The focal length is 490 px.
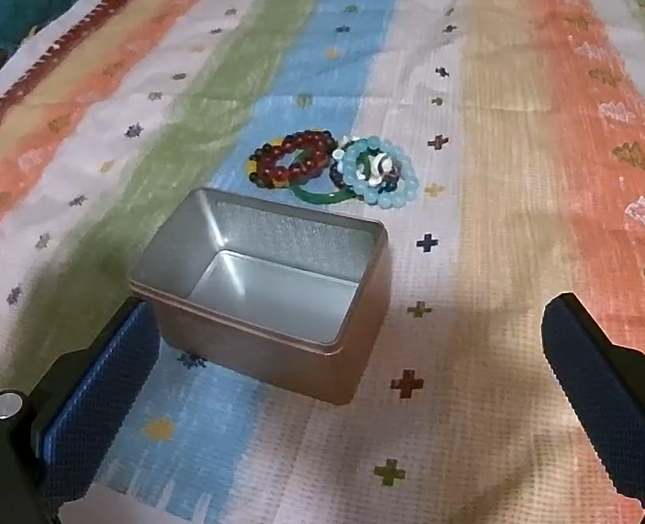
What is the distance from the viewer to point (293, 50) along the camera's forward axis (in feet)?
1.860

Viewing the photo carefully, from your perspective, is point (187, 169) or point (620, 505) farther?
point (187, 169)

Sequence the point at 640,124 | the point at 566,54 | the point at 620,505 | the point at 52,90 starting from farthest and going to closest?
the point at 52,90
the point at 566,54
the point at 640,124
the point at 620,505

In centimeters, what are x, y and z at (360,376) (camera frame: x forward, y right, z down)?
(29.2, 2.2, 7.1)

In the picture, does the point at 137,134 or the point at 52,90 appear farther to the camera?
the point at 52,90

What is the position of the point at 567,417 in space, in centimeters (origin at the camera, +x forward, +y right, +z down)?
(25.3, 14.1, 9.8)

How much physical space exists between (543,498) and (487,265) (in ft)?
0.561

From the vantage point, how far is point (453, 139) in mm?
419

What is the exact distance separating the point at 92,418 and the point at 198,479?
20.1cm

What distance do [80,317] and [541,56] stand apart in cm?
54.9

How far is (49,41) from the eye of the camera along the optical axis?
71.5 centimetres

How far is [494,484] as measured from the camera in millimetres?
235

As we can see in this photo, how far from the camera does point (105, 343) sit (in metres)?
0.095

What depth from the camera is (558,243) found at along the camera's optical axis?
1.097 ft

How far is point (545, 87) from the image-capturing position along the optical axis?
44.9 cm

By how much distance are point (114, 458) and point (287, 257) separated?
18.6 centimetres

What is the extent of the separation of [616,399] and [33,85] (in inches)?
31.59

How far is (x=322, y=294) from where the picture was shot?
33.9cm

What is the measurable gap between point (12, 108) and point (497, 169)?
66.7 centimetres

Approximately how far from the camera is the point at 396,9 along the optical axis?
1.981 feet

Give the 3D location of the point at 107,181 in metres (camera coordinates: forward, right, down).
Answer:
(0.450, -0.217, -0.073)

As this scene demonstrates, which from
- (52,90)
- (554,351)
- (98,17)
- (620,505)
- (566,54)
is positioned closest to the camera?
(554,351)

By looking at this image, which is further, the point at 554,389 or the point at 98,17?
the point at 98,17
